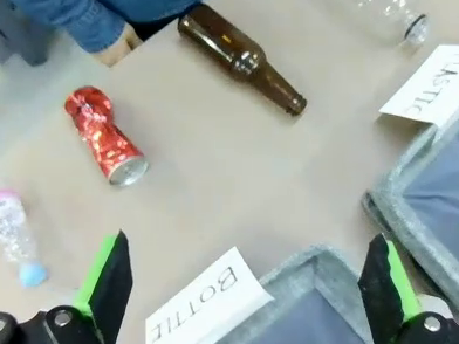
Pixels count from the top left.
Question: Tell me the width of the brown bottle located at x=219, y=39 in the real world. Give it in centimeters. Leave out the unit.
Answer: 4.7

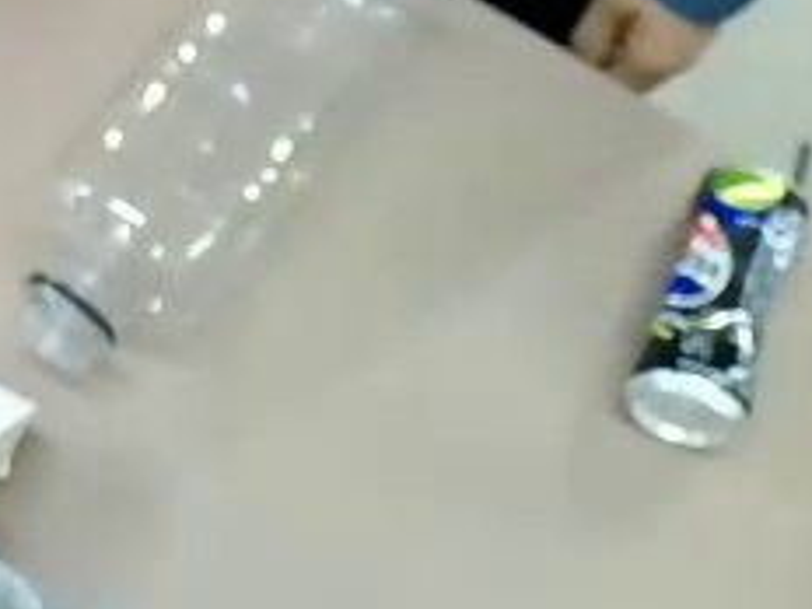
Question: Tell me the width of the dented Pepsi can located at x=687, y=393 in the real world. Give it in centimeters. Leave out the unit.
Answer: 4.3

